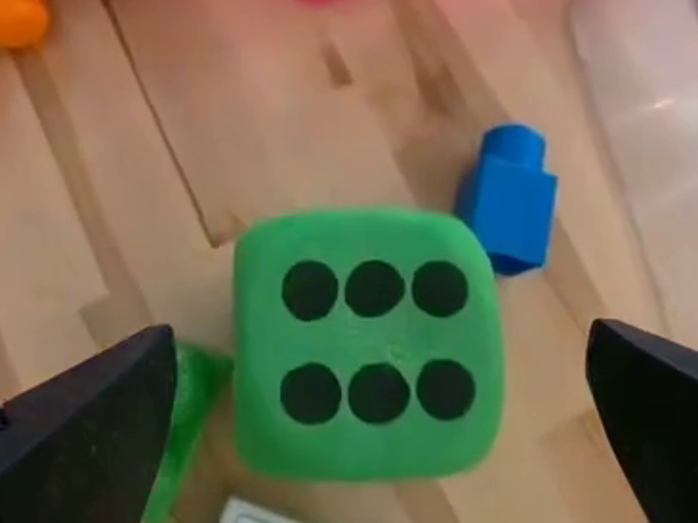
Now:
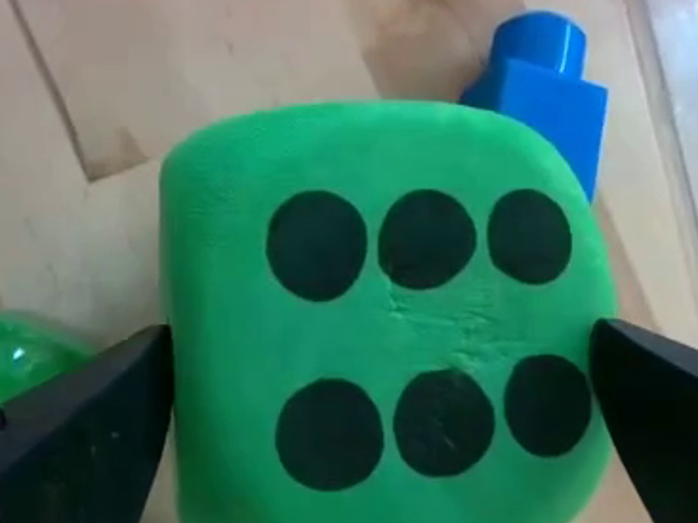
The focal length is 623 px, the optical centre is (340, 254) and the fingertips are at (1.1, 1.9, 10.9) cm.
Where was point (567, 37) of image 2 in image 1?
[531, 142]
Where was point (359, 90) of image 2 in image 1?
[389, 177]
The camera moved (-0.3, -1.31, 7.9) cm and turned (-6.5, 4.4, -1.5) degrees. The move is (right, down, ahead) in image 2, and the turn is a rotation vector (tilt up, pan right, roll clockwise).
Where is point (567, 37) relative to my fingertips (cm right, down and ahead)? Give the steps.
Same point in image 1: (531, 142)
Lens distortion: small
Corrected for the turn = (531, 142) rotated by (6.5, -4.4, 1.5) degrees = (488, 75)
Shift in x = 488 - 567 = -79 px
Pixels from centre = 488 - 340 = 148 px
Depth = (focal length * move right - pixels from centre * move ahead) / shift = (623 * (-0.3) - 148 * 7.9) / (-79) = (-186.9 - 1169.2) / (-79) = -1356.1 / (-79) = 17.2 cm
Right of the camera = (x - centre x) * depth / focal length = (567 - 340) * 17.2 / 623 = 6.3 cm
Down from the camera = (y - centre y) * depth / focal length = (37 - 254) * 17.2 / 623 = -6.0 cm
Offset = (right, down, depth) - fingertips = (6.3, -6.0, 17.2) - (1.1, 1.9, 10.9) = (5.2, -7.9, 6.3) cm
Is that point where the fingertips would close? no
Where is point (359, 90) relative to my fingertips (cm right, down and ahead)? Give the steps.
Same point in image 1: (389, 177)
Lens distortion: small, but the shift is too small to rely on once the turn is undone
Estimated depth ~ 18.5 cm
Right of the camera = (x - centre x) * depth / focal length = (359 - 340) * 18.5 / 623 = 0.6 cm
Down from the camera = (y - centre y) * depth / focal length = (90 - 254) * 18.5 / 623 = -4.9 cm
Offset = (right, down, depth) - fingertips = (0.6, -4.9, 18.5) - (1.1, 1.9, 10.9) = (-0.5, -6.8, 7.6) cm
Is that point where the fingertips would close? no
